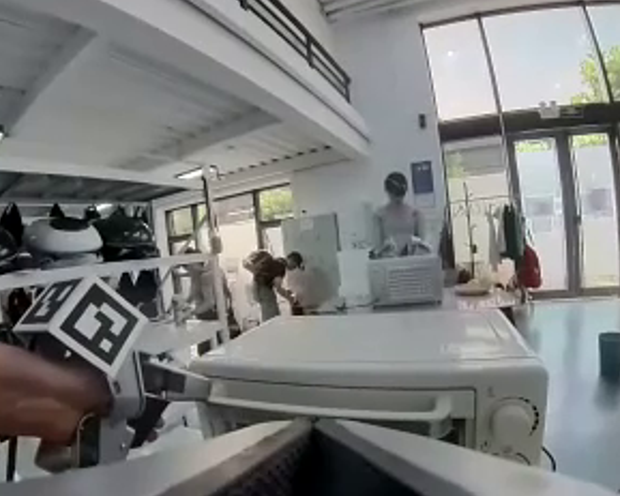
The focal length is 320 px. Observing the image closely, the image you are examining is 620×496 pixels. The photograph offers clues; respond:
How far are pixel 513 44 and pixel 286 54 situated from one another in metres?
3.81

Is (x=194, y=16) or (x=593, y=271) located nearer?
(x=194, y=16)

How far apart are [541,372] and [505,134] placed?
498.2 centimetres

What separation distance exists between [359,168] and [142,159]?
3215 millimetres

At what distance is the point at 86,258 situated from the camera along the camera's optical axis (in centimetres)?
127.4

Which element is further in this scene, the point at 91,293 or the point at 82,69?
the point at 82,69

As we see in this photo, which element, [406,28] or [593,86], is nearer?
[593,86]

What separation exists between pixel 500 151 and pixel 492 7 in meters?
2.36

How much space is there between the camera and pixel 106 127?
10.257ft

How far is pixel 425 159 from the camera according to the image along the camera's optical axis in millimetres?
4466

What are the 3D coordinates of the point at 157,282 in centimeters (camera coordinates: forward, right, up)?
(219.1, -109.3, -23.9)

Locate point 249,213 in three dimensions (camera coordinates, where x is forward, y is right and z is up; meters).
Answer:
(6.123, -1.149, 0.663)

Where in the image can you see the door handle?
(337,409)

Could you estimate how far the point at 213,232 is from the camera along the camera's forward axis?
6.285ft

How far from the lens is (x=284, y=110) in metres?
2.87

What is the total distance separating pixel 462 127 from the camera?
14.379 feet

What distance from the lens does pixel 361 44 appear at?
15.735 feet

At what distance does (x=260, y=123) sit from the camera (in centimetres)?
338.6
